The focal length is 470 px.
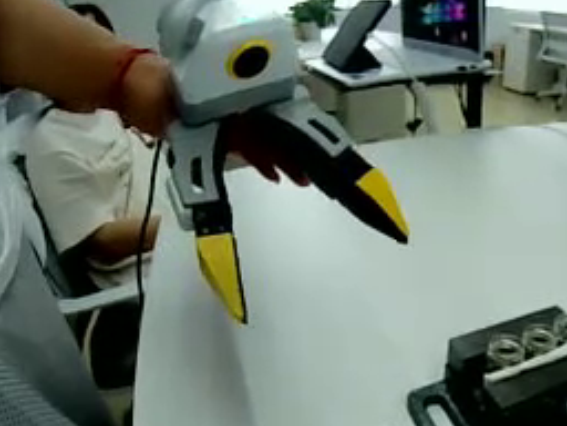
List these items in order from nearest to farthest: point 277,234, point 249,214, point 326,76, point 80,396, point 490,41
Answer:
point 80,396 < point 277,234 < point 249,214 < point 326,76 < point 490,41

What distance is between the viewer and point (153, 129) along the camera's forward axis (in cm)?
32.2

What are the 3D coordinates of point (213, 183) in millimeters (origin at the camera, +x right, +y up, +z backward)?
(-42, 18, -276)

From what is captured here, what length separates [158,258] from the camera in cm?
50.1

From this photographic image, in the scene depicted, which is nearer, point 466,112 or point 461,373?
point 461,373

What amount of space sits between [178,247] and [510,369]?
1.264 ft

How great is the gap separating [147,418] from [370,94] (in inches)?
103.39

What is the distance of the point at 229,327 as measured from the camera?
1.216ft

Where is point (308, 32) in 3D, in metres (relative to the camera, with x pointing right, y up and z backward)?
(0.088, 1.202, -3.024)

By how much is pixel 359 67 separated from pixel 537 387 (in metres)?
0.696

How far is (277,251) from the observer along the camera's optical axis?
0.465 meters

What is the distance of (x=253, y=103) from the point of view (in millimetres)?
302

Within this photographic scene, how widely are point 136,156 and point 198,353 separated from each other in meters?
0.798

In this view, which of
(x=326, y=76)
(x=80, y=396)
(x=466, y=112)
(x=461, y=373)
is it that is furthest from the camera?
(x=466, y=112)

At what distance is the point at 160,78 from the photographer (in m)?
0.310

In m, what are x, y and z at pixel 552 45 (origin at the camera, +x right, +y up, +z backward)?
(2.267, 1.631, -3.589)

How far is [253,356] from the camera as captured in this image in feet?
1.092

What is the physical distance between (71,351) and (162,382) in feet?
0.272

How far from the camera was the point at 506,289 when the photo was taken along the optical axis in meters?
0.344

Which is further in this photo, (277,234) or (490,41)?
(490,41)

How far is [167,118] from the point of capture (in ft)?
1.014

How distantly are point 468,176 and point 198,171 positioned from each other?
401 mm
